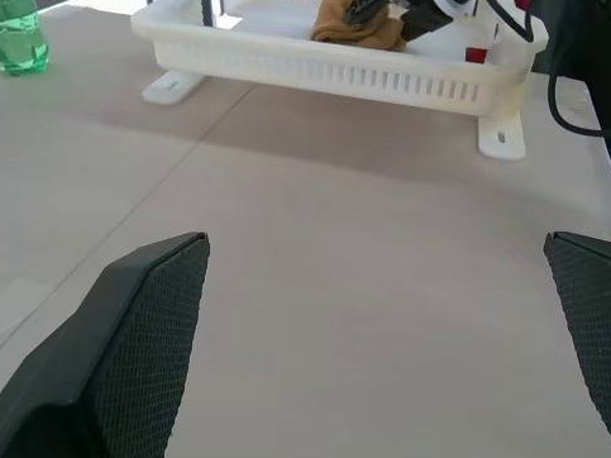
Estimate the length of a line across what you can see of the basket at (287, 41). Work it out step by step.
Actual size: about 34.6 cm
Edge pixels: (132, 17), (525, 80)
Size in the image = sqrt((525 - 132)^2 + (80 - 17)^2) = 398 px
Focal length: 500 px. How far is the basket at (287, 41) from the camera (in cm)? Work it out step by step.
Depth = focal length * actual size / size in the image = 500 * 34.6 / 398 = 43.5 cm
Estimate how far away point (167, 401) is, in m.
0.079
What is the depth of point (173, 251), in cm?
8.6
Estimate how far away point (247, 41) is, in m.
0.421
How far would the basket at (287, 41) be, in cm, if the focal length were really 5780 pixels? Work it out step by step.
Depth = focal length * actual size / size in the image = 5780 * 34.6 / 398 = 502.5 cm
